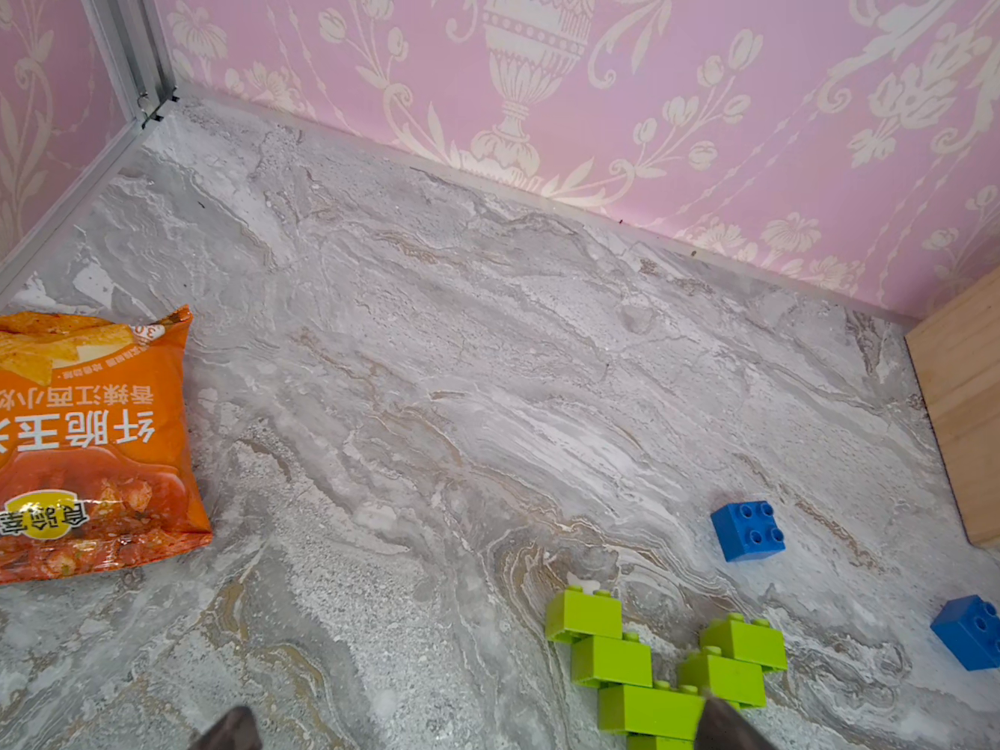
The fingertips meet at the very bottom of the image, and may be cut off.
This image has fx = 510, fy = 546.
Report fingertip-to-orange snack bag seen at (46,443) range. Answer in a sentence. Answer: The Euclidean distance from the gripper fingertips to the orange snack bag seen at (46,443) is 9.7 inches.
